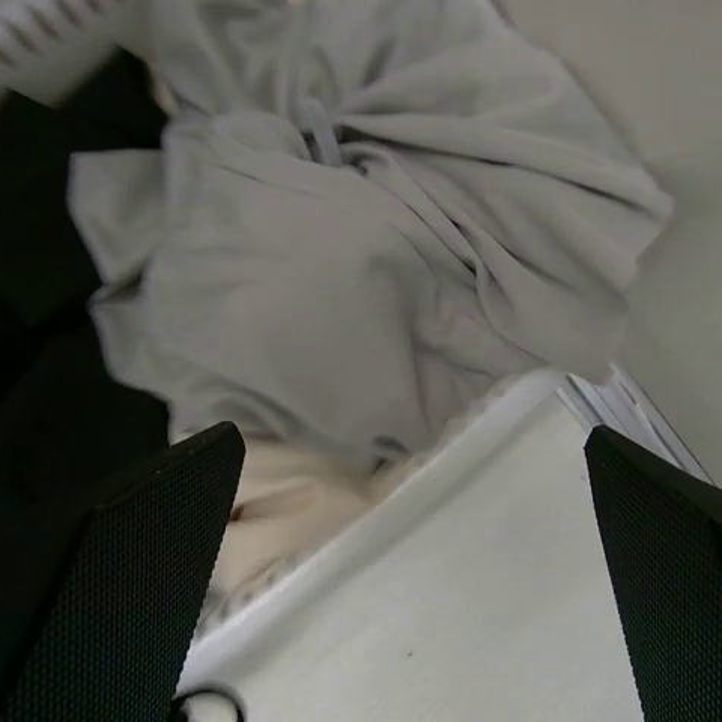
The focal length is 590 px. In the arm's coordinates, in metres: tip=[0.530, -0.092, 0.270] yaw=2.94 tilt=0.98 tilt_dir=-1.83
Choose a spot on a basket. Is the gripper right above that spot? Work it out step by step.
Basket: at (467, 444)
Where the gripper would land: (401, 431)
Error right in the image ~ 0.030 m
Error up in the image ~ -0.005 m
Image right, in the arm's axes = (cos(yaw), sin(yaw)) = (cos(2.94), sin(2.94)) = (-0.980, 0.200)
Image up, in the arm's axes = (-sin(yaw), cos(yaw)) = (-0.200, -0.980)
Move = error right * image right + error up * image up = 0.030 * (-0.980, 0.200) + (-0.005) * (-0.200, -0.980) = (-0.028, 0.011) m
Goal = tip + move = (0.530, -0.092) + (-0.028, 0.011) = (0.502, -0.081) m
Distance to move = sqrt((-0.028)**2 + 0.011**2) = 0.030 m
Lined up (within 0.02 m)? 0.030 >= 0.02, so no
